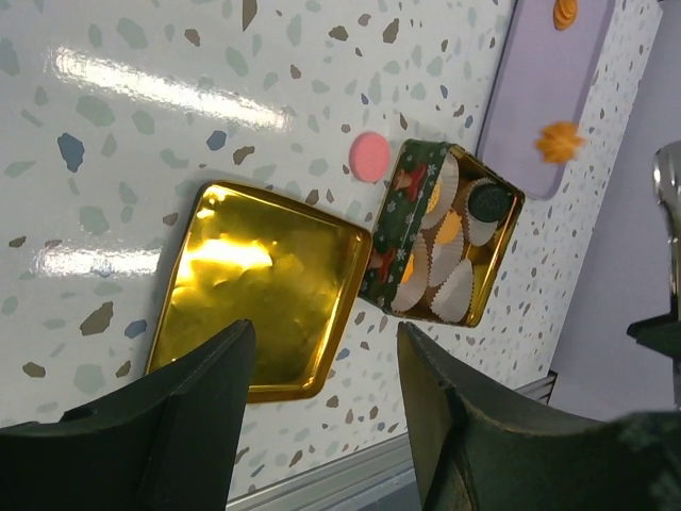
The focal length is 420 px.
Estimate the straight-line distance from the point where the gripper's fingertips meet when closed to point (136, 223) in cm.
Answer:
18.7

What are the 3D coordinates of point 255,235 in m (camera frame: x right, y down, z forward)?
(-0.073, -0.018, 0.330)

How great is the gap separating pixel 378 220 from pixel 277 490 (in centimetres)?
29.8

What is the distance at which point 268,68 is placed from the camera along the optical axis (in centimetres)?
30.0

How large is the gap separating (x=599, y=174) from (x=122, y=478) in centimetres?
85.8

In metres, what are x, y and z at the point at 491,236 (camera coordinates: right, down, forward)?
(0.173, -0.027, 0.498)

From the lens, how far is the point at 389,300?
15.03 inches

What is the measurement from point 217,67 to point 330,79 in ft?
0.31

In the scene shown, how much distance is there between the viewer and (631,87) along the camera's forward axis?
725mm

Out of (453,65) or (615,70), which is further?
(615,70)

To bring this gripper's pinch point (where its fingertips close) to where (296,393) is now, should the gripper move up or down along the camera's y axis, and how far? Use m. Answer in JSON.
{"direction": "down", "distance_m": 0.105}

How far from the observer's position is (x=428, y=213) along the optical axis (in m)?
0.43

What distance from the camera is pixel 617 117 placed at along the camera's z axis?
72.4 cm

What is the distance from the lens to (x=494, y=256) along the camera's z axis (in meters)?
0.50

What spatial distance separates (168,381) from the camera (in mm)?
89

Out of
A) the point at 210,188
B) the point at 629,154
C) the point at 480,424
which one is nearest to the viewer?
the point at 480,424

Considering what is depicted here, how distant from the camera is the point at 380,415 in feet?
1.68

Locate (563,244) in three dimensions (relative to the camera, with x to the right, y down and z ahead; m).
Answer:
(0.379, -0.026, 0.724)

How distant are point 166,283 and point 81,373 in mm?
80

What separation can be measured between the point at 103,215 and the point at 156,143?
0.187 ft

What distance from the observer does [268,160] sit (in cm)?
32.2

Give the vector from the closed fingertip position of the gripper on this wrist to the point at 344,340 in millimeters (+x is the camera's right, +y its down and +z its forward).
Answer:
(5, 60, 285)

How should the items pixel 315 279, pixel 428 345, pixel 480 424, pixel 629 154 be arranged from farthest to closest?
pixel 629 154, pixel 315 279, pixel 428 345, pixel 480 424

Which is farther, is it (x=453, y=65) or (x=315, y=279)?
(x=453, y=65)

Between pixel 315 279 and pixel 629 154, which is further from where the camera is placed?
pixel 629 154

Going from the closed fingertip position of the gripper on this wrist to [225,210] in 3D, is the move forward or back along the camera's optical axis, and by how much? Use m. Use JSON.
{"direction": "forward", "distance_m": 0.159}
